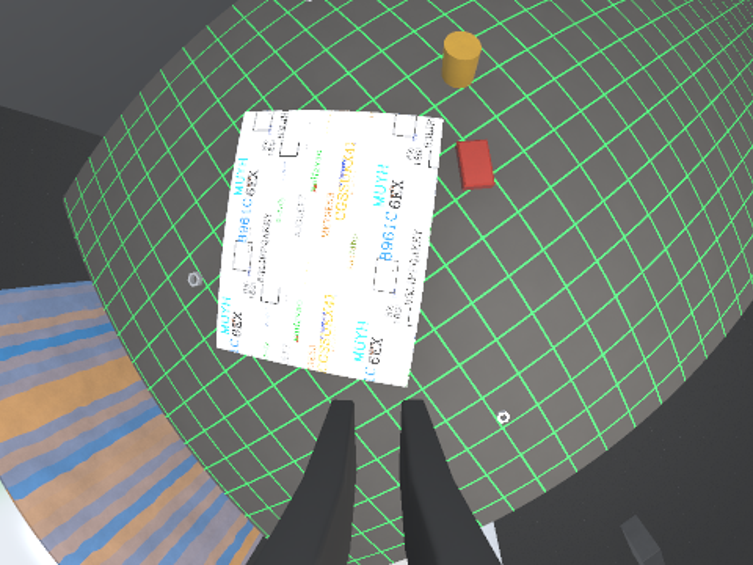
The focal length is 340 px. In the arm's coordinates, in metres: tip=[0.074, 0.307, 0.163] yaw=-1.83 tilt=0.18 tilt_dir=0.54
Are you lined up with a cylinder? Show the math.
Cylinder: at (460, 58)
Where the gripper would land: (407, 318)
Offset right in the image ≈ 0.044 m
Offset up in the image ≈ 0.192 m
Image right, in the arm's axes = (cos(yaw), sin(yaw)) = (cos(-1.83), sin(-1.83)) = (-0.256, -0.967)
Image up, in the arm's axes = (-sin(yaw), cos(yaw)) = (0.967, -0.256)
Move = offset right * image right + offset up * image up = 0.044 * (-0.256, -0.967) + 0.192 * (0.967, -0.256) = (0.174, -0.092) m
Goal = tip + move = (0.074, 0.307) + (0.174, -0.092) = (0.248, 0.215) m
Length of the move = sqrt(0.174^2 + (-0.092)^2) = 0.197 m
Lined up (within 0.02 m)? 0.197 >= 0.02, so no
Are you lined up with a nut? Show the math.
Nut: at (192, 278)
Where the gripper would land: (407, 318)
Offset right in the image ≈ -0.204 m
Offset up in the image ≈ 0.029 m
Image right, in the arm's axes = (cos(yaw), sin(yaw)) = (cos(-1.83), sin(-1.83)) = (-0.256, -0.967)
Image up, in the arm's axes = (-sin(yaw), cos(yaw)) = (0.967, -0.256)
Move = offset right * image right + offset up * image up = -0.204 * (-0.256, -0.967) + 0.029 * (0.967, -0.256) = (0.080, 0.190) m
Goal = tip + move = (0.074, 0.307) + (0.080, 0.190) = (0.154, 0.497) m
Length of the move = sqrt(0.080^2 + 0.190^2) = 0.206 m
Lined up (within 0.02 m)? 0.206 >= 0.02, so no
